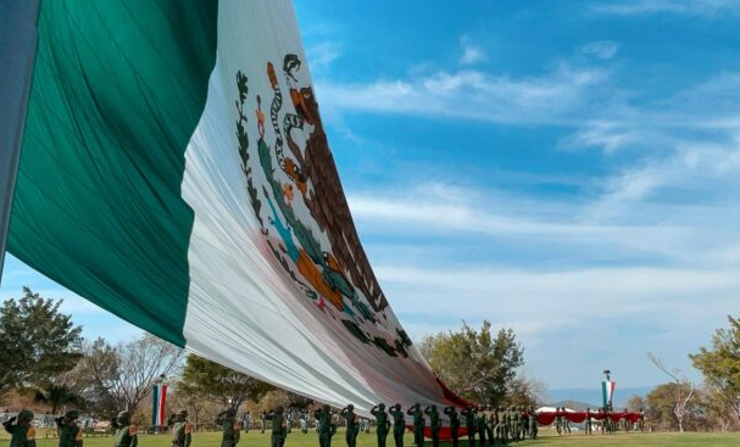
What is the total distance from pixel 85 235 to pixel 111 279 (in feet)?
3.85

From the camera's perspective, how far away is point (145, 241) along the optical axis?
12.1m

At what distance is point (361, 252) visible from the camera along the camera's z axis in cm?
1484

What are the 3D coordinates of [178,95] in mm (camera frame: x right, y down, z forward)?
(-3096, -2072, 10993)

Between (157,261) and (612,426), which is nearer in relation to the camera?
(157,261)

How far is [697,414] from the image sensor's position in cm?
5316

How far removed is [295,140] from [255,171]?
128cm

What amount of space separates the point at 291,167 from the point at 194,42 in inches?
124

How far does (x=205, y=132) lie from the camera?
11.5 metres

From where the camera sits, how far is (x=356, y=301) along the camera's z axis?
14.7m

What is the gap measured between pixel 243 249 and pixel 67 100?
13.1 feet

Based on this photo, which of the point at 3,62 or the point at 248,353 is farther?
the point at 248,353

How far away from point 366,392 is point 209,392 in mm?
24696

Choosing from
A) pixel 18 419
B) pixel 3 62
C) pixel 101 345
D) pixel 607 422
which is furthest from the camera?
pixel 101 345

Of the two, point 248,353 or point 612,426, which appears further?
point 612,426

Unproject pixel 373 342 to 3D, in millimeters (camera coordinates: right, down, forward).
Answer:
(89, 2796, 15571)

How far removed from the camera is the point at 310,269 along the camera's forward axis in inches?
536

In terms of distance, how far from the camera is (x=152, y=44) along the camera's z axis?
10.4 metres

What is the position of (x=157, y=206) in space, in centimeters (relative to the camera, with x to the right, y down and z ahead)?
(-364, -29, 1164)

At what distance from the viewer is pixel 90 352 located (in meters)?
47.6

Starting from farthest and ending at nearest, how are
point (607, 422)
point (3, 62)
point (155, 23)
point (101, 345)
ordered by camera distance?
point (101, 345), point (607, 422), point (155, 23), point (3, 62)

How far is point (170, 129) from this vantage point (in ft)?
36.2

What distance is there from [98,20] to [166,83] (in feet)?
4.37
